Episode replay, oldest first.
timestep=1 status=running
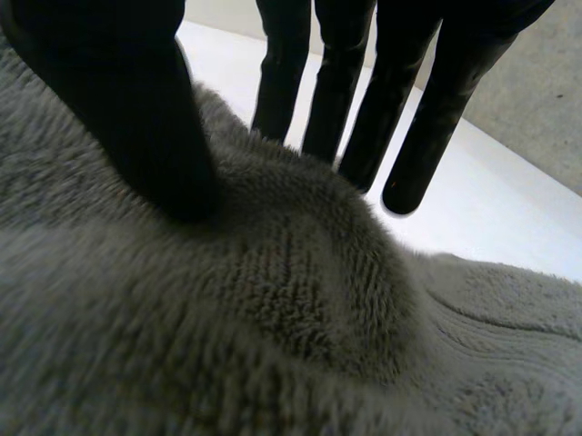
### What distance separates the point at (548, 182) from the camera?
51.4 centimeters

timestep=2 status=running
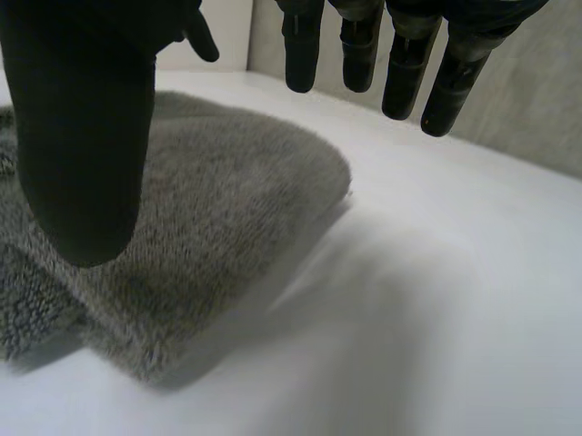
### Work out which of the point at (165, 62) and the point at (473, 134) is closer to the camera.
the point at (473, 134)

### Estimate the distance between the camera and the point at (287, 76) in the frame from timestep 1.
14.8 centimeters

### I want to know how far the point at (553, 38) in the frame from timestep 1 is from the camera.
54.5 centimeters

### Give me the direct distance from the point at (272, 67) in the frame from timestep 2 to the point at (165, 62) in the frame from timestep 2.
25.0 centimeters

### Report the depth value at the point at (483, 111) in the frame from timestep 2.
57.6 centimeters

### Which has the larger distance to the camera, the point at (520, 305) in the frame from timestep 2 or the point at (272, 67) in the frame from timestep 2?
the point at (272, 67) in the frame from timestep 2

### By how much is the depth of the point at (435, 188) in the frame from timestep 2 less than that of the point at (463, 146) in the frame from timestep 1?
12.0 centimeters

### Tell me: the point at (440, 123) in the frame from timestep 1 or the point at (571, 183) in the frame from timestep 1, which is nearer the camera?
the point at (440, 123) in the frame from timestep 1

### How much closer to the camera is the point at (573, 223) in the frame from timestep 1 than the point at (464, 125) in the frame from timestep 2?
18.5 centimeters

